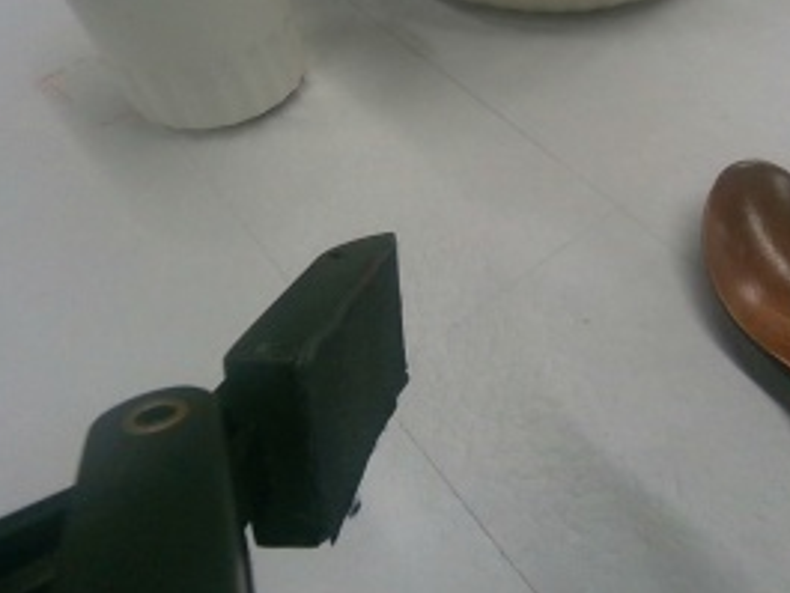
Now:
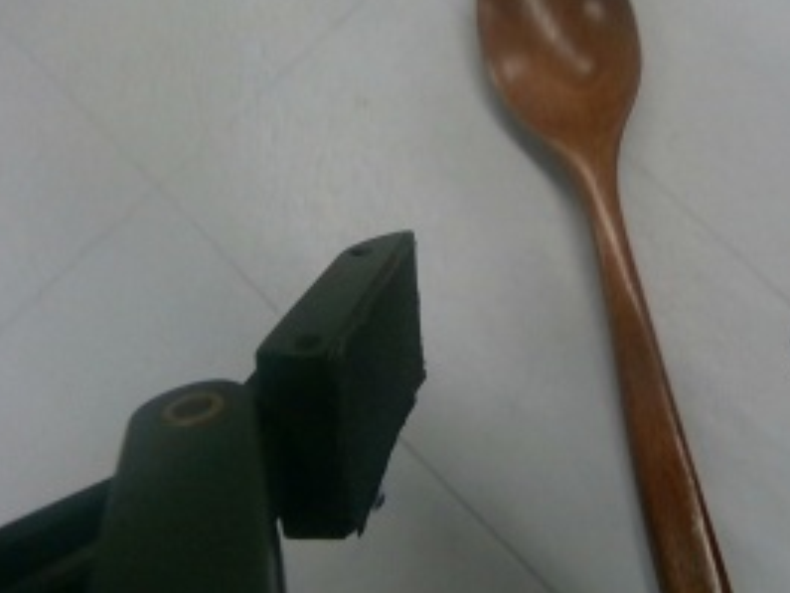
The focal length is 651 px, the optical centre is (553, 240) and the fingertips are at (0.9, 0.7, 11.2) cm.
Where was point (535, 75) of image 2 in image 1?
[770, 303]
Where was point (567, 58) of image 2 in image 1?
out of view
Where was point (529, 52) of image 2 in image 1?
[761, 281]
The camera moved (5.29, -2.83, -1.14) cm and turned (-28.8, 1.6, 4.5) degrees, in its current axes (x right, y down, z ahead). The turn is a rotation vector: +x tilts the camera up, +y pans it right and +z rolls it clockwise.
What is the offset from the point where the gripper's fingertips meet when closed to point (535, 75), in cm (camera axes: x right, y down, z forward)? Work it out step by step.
Same point in image 1: (770, 303)
Lens distortion: small
With the camera's turn undone = (770, 303) rotated by (28.8, -1.6, -4.5) degrees = (759, -58)
Parallax in x = 759 - 535 = 224 px
Pixels from centre = 759 - 553 = 206 px
Depth = (focal length * move right - pixels from centre * move ahead) / parallax = (651 * 5.29 - 206 * (-1.14)) / 224 = (3443.79 - (-234.84)) / 224 = 3678.63 / 224 = 16.4 cm
Right of the camera = (x - centre x) * depth / focal length = (535 - 553) * 16.4 / 651 = -0.5 cm
Down from the camera = (y - centre y) * depth / focal length = (75 - 240) * 16.4 / 651 = -4.2 cm
From the fingertips = (right, down, depth) - fingertips = (-0.5, -4.2, 16.4) - (0.9, 0.7, 11.2) = (-1.4, -4.9, 5.2) cm
Between the fingers? no
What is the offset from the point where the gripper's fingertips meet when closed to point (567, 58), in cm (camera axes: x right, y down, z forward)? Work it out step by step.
Same point in image 1: out of view, so can't triangulate
Depth ≈ 16.2 cm
Right of the camera = (x - centre x) * depth / focal length = (567 - 553) * 16.2 / 651 = 0.3 cm
Down from the camera = (y - centre y) * depth / focal length = (58 - 240) * 16.2 / 651 = -4.5 cm
From the fingertips = (right, down, depth) - fingertips = (0.3, -4.5, 16.2) - (0.9, 0.7, 11.2) = (-0.6, -5.2, 5.0) cm
Between the fingers? no
